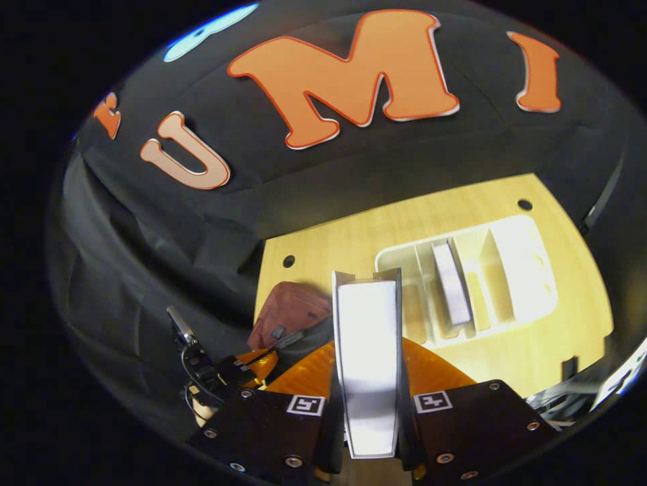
Question: Locate a white-covered book and estimate the distance from the camera (m).
Answer: (366,364), 0.10m

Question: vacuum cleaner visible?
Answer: No

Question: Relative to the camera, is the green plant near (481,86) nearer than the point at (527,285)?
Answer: I don't see the green plant anywhere in the frame.

